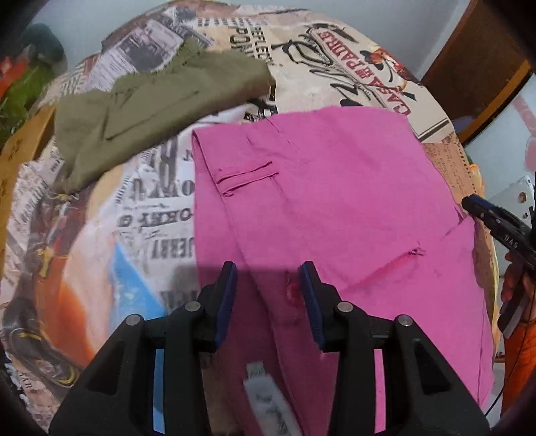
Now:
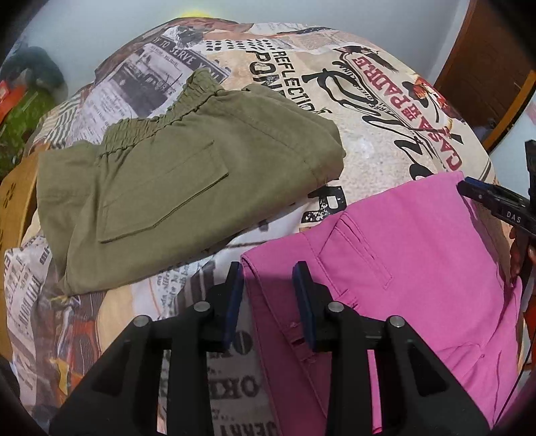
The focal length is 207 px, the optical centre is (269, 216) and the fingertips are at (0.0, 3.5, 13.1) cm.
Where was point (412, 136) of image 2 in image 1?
[353, 84]
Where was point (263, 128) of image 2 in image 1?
[223, 69]
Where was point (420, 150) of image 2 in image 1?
[356, 92]
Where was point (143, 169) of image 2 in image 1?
[144, 98]
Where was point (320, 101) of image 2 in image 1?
[280, 61]
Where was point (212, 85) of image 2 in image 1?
[196, 48]
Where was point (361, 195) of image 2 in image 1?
[290, 110]
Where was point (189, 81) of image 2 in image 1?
[181, 46]
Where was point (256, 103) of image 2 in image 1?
[223, 57]
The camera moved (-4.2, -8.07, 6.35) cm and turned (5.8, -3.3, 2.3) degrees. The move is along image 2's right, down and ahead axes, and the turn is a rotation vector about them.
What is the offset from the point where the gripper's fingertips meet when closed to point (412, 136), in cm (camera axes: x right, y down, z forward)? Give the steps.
In image 1: (353, 84)
Lens distortion: too large to triangulate
Depth by eye ≈ 19.2 cm
Right of the camera ≈ 17.3 cm
Down from the camera ≈ -9.7 cm
Offset = (right, down, depth) - fingertips = (17.3, -9.7, 19.2) - (0.0, 3.5, 13.1) = (17.3, -13.2, 6.1) cm
Between the fingers? no
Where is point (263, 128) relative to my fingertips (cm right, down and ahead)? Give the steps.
In image 1: (223, 69)
Lens distortion: too large to triangulate
Depth by eye ≈ 14.0 cm
Right of the camera ≈ -0.4 cm
Down from the camera ≈ -6.3 cm
Offset = (right, down, depth) - fingertips = (-0.4, -6.3, 14.0) - (0.0, 3.5, 13.1) = (-0.4, -9.8, 0.9) cm
Between the fingers? no
